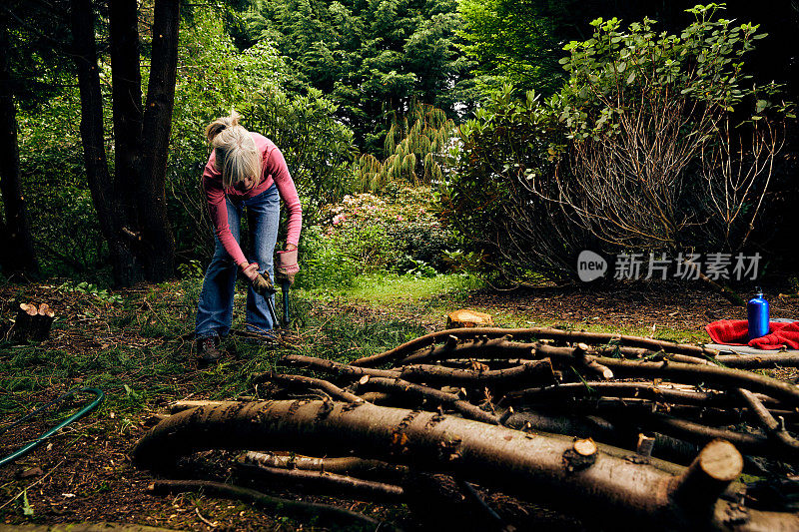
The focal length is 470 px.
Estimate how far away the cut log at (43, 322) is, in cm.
375.6
